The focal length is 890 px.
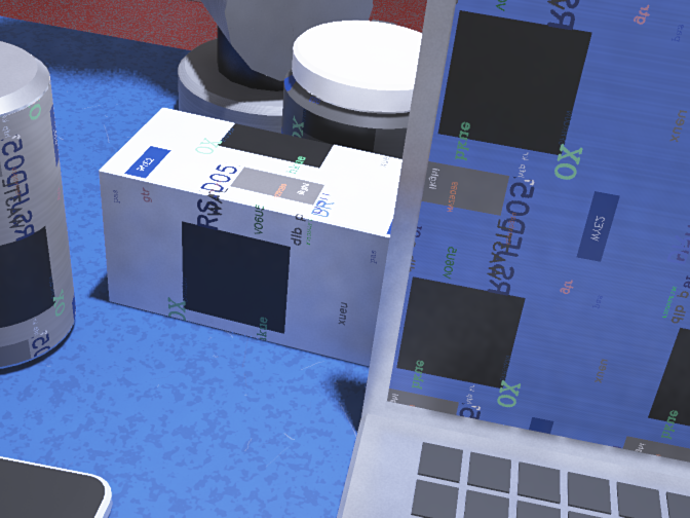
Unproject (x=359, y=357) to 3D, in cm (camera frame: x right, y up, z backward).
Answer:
(0.7, -4.4, -39.5)

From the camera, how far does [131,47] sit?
645 millimetres

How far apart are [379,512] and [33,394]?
15.2 centimetres

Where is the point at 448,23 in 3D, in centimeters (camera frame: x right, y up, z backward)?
(3.3, 7.4, -28.0)

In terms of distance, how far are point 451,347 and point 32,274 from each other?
0.549ft

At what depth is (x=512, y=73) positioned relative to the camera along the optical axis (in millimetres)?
283

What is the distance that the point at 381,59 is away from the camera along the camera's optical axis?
1.409ft

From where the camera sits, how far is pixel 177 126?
410 mm

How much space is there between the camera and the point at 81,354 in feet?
1.273

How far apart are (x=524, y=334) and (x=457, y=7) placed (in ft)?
0.400

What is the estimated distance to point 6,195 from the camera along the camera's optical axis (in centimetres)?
32.9

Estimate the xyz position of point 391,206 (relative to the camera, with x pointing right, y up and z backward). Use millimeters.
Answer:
(20, 22, -373)

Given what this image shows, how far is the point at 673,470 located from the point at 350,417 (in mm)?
130

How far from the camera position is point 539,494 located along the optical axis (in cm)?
33.1

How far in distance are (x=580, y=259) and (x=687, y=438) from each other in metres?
0.088

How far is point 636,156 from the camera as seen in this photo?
0.289 m

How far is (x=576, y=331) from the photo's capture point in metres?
0.323
